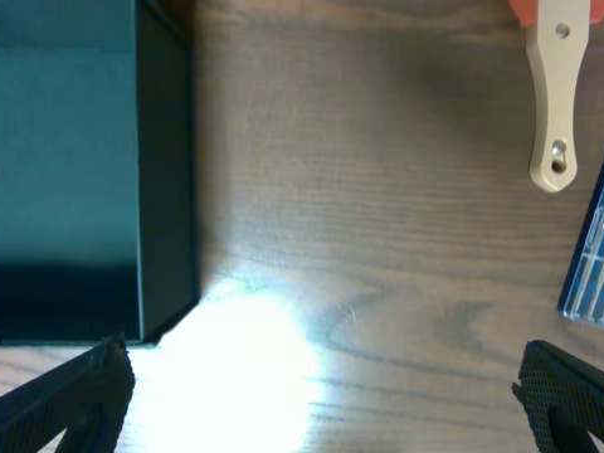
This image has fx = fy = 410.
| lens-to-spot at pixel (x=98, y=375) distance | 8.4 cm. |
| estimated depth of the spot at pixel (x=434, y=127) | 27.8 cm. |
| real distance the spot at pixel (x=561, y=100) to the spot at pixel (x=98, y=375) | 29.5 cm. |
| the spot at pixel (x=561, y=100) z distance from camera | 25.6 cm. |
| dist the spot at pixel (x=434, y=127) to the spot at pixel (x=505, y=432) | 22.7 cm. |
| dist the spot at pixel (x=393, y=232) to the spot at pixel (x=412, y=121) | 7.8 cm. |
